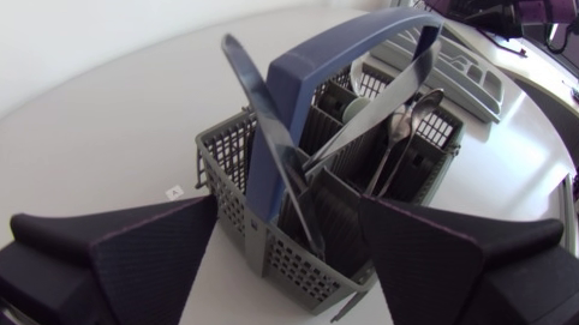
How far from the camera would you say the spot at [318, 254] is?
~0.150m
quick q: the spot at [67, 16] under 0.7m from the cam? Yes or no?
yes
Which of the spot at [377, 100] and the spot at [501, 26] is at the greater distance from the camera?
the spot at [501, 26]
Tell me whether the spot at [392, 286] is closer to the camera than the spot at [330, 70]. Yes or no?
yes
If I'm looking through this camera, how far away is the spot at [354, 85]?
~0.298m
